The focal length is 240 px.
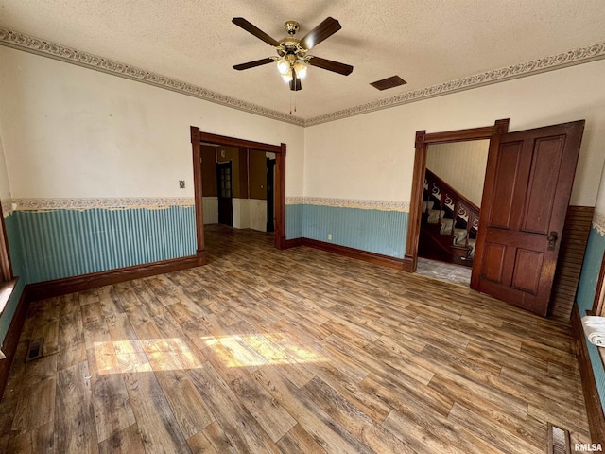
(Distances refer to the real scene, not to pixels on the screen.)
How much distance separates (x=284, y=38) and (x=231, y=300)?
2.90 meters

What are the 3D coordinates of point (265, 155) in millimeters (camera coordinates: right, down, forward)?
(-1090, -2084, 7020)

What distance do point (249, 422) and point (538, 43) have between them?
416cm

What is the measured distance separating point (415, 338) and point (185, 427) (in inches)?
76.1

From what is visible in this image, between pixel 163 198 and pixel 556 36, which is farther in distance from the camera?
pixel 163 198

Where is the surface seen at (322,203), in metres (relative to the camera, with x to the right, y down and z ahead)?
(0.45, -0.51, 5.34)

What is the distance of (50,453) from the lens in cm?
123

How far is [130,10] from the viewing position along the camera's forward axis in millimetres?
2135

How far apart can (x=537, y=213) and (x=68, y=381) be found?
179 inches

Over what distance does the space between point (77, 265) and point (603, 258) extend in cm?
530

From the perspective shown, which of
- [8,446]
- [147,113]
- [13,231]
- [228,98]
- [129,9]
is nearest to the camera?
[8,446]

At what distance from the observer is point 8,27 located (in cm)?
240

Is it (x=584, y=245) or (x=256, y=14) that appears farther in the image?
(x=584, y=245)

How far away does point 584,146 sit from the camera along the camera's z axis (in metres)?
2.57

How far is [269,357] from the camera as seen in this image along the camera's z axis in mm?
1967

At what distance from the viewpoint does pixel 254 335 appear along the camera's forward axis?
88.7 inches

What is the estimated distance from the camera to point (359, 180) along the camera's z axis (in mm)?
4633

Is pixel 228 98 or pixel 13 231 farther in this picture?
pixel 228 98

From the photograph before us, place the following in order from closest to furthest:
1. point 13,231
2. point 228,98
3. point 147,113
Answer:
point 13,231, point 147,113, point 228,98

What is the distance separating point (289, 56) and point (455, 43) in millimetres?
1734

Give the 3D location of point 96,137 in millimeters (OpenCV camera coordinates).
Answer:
(-2602, -1131, 3043)

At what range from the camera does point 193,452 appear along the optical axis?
1250 mm

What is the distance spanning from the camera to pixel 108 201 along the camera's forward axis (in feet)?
10.5
